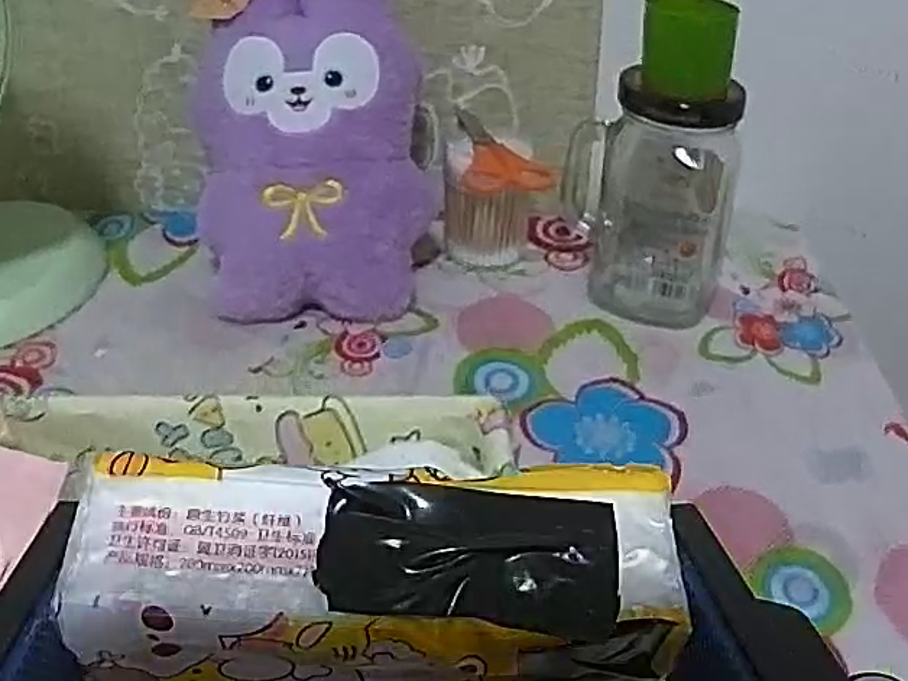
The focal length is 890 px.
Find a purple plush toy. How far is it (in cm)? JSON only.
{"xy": [314, 206], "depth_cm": 49.7}
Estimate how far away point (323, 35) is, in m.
0.512
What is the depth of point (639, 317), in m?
0.514
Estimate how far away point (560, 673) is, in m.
0.095
